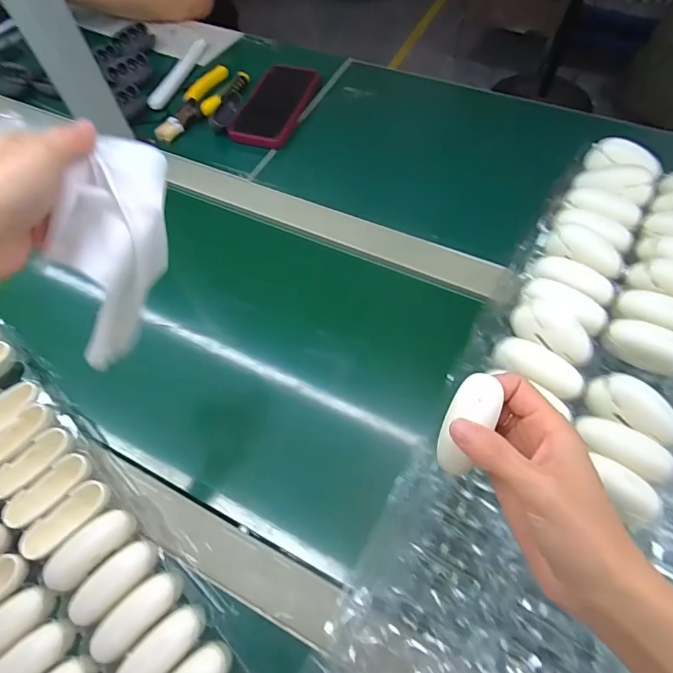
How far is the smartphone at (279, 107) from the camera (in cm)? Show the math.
Edges: (299, 67), (249, 145)
True size across the line of sight ~ 13.0 cm
Apparent size = sqrt((299 - 249)**2 + (145 - 67)**2) = 93 px
Focal length ~ 440 px
Depth = focal length * true size / apparent size = 440 * 13.0 / 93 = 61.5 cm
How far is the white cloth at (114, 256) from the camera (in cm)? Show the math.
Edges: (156, 148), (87, 363)
True size across the line of sight ~ 14.8 cm
Apparent size = sqrt((156 - 87)**2 + (363 - 148)**2) = 226 px
Depth = focal length * true size / apparent size = 440 * 14.8 / 226 = 28.8 cm
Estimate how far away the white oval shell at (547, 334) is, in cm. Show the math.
Edges: (512, 311), (593, 352)
True size across the line of sight ~ 7.5 cm
Apparent size = sqrt((593 - 512)**2 + (352 - 311)**2) = 91 px
Depth = focal length * true size / apparent size = 440 * 7.5 / 91 = 36.3 cm
